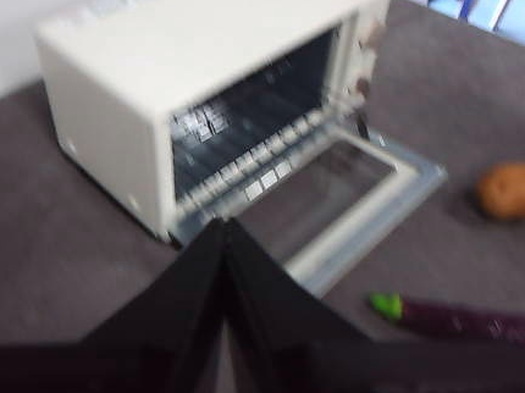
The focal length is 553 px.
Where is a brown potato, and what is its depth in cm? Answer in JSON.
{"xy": [519, 191], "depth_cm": 61.6}
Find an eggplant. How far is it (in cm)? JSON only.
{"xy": [469, 321], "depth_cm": 51.5}
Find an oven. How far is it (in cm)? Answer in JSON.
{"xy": [190, 39], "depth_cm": 55.9}
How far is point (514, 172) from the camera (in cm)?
63.0
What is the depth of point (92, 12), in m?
0.598
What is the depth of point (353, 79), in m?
0.707
